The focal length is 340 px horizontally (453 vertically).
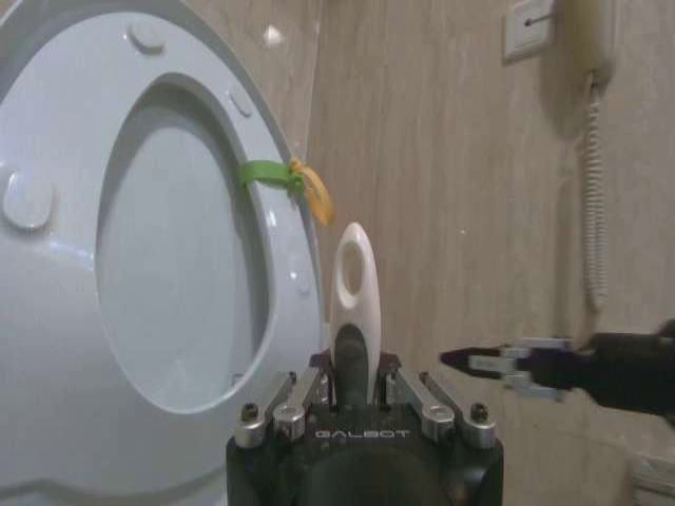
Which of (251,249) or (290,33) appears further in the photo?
(290,33)

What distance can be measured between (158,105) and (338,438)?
0.421 m

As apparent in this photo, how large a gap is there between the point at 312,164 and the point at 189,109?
1.797ft

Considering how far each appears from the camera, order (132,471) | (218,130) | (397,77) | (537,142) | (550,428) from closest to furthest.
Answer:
(132,471) < (218,130) < (550,428) < (537,142) < (397,77)

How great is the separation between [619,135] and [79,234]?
76.3 centimetres

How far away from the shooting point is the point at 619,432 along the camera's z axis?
52.0cm

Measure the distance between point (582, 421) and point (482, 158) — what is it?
0.399m

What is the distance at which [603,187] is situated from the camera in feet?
1.903

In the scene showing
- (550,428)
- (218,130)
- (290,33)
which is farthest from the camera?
(290,33)

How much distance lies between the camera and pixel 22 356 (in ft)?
0.823

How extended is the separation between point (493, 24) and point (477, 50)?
0.156 feet

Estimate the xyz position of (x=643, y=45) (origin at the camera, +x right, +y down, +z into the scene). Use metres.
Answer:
(0.511, -0.271, 0.576)

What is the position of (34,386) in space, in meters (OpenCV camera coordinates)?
(-0.230, 0.072, 0.257)

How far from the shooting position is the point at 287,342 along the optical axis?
441 mm

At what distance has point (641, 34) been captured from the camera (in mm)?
580

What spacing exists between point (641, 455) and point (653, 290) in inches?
7.33

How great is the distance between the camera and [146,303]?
0.387 metres

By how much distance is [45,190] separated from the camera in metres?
0.272

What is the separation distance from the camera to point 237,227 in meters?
0.489

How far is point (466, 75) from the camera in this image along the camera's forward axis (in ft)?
2.475

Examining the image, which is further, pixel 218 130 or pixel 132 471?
pixel 218 130

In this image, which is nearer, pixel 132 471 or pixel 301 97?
pixel 132 471

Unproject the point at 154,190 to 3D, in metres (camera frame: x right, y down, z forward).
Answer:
(-0.224, -0.062, 0.410)
